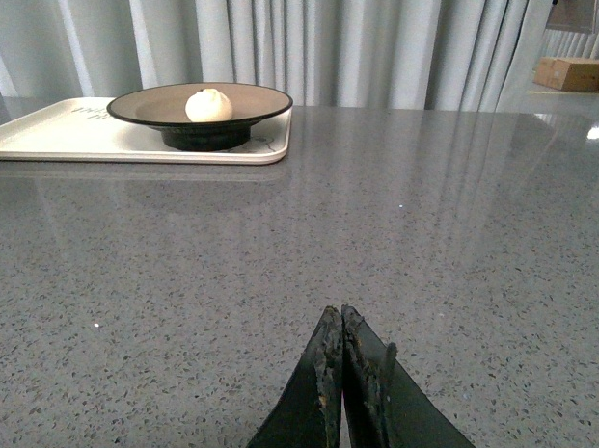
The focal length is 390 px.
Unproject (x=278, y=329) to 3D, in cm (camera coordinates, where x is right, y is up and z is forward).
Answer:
(-1.2, -5.9, 21.4)

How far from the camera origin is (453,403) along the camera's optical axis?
176 millimetres

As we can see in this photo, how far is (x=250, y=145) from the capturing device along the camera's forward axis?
0.484 metres

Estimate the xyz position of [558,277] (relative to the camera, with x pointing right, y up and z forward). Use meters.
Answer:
(0.180, -0.038, 0.264)

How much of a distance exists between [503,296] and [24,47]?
2.808 feet

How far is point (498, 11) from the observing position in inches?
23.47

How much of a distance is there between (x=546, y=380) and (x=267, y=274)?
0.167 metres

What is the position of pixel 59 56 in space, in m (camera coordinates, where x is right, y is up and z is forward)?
(-0.448, 0.313, 0.715)

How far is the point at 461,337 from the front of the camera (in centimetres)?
21.2

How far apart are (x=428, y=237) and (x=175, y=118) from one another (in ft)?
1.197

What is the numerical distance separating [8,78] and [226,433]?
82.2cm

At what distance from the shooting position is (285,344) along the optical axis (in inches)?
8.06

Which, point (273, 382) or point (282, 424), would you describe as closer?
point (282, 424)

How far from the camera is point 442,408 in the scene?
174 mm

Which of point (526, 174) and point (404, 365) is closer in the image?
point (404, 365)

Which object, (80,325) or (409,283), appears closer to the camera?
(80,325)

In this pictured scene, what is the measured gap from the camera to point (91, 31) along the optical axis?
663mm

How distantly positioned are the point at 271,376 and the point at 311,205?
0.188 m

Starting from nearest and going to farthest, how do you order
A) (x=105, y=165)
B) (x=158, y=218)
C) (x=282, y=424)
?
(x=282, y=424)
(x=158, y=218)
(x=105, y=165)

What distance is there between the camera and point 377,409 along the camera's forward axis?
6.5 cm

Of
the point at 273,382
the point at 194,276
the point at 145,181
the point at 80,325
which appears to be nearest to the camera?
the point at 273,382

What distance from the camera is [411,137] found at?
1.796ft

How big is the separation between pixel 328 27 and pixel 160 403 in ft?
2.065
